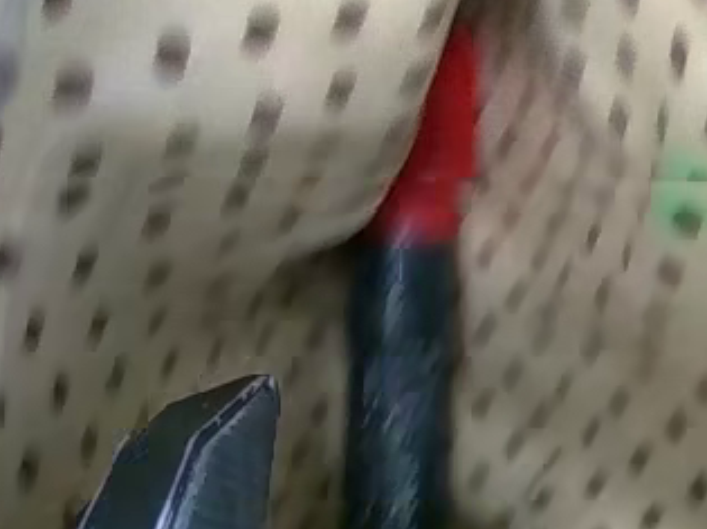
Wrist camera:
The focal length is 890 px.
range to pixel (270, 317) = 13.0 centimeters
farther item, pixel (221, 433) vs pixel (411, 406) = pixel (411, 406)
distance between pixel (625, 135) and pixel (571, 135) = 1.4 centimeters
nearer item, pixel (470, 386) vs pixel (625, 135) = pixel (625, 135)
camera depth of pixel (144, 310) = 11.2 centimeters
